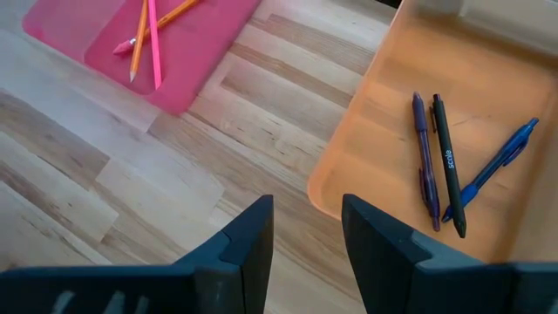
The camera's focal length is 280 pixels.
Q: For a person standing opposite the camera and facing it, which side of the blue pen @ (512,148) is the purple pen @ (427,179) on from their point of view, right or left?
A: right
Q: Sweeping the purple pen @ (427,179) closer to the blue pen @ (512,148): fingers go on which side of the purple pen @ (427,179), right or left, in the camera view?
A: left
